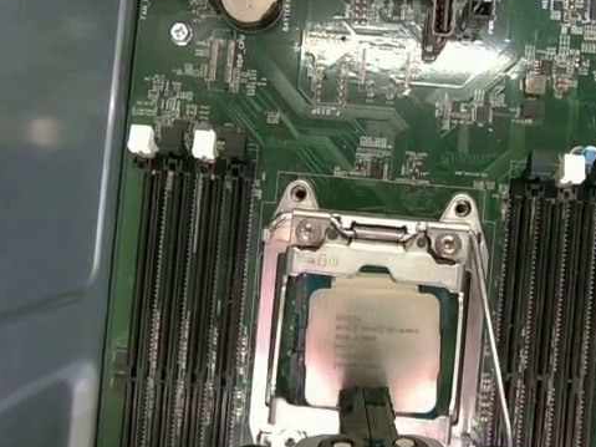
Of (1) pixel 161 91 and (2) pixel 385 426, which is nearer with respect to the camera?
(2) pixel 385 426

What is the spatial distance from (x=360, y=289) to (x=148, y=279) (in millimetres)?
72

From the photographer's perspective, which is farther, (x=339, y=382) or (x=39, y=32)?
(x=339, y=382)

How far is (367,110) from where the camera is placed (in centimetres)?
16.7

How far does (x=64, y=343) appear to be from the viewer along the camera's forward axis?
156 mm

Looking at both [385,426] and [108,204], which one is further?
[108,204]

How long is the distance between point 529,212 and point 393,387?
72mm

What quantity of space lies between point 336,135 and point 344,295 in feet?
0.178

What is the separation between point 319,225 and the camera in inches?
6.41

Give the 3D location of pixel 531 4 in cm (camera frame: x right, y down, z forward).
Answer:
(8.1, -7.6, 16.1)

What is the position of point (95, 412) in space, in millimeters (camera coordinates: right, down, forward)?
(-70, 65, 178)

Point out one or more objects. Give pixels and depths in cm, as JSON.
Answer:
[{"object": "socket", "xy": [312, 232], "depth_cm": 16.3}, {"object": "cpu", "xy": [367, 330], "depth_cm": 15.8}]

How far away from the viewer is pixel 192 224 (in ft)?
0.560

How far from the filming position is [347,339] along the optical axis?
0.157m

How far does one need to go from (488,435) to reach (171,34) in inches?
6.89

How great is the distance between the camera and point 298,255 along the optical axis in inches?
6.48

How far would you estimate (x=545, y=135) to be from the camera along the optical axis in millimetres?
162

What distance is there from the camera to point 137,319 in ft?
0.570
